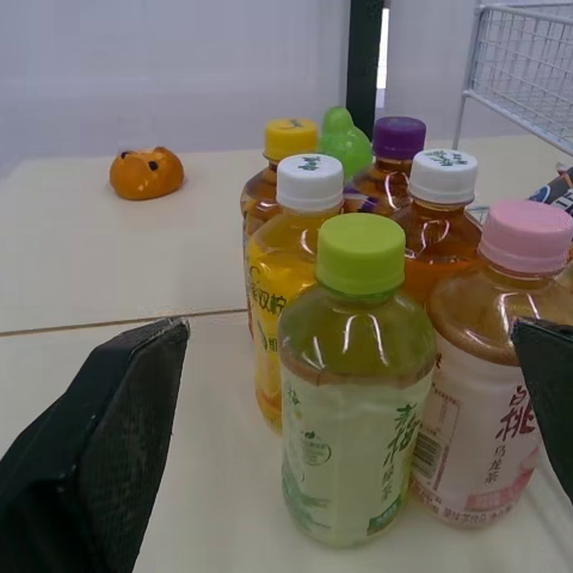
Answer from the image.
### Would the orange bun-shaped toy survive a crop that discards the right half of the image?
yes

### Moving your eyes upward from the bottom of the picture, which do you hit first: the green-capped bottle seen at x=358, y=351 or the yellow-capped bottle seen at x=281, y=250?
the green-capped bottle

### If the camera faces along -z, as in OpenGL, which would have the larger z coordinate, the orange bun-shaped toy or the lime-green screw cap seen at x=361, y=245?
the lime-green screw cap

### When carrying the lime-green screw cap seen at x=361, y=245 past obstacles, does the arm need more clearance than with the orange bun-shaped toy?
no

### In a depth visualization where nearer surfaces are drawn brighter, which would appear brighter, the orange bun-shaped toy or the green-capped bottle seen at x=358, y=351?
the green-capped bottle

### If the image were rotated 180 degrees, which side of the yellow-capped bottle seen at x=281, y=250 would the orange bun-shaped toy be on, right or left?
right

